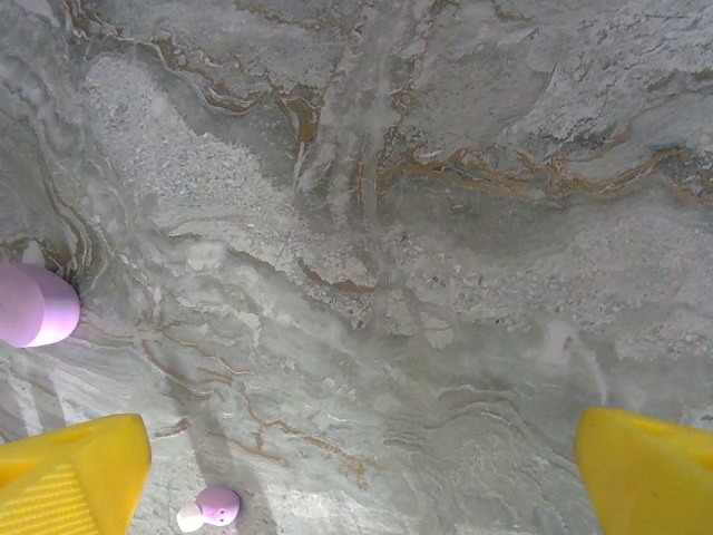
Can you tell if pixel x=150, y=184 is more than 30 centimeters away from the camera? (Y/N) N.
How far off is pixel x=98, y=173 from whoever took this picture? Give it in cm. 25.7 centimeters.
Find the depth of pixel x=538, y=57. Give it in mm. 176 millimeters.
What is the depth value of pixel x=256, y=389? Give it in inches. 8.3 inches.
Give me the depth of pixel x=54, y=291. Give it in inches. 9.4 inches.
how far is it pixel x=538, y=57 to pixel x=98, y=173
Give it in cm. 24.4 centimeters.
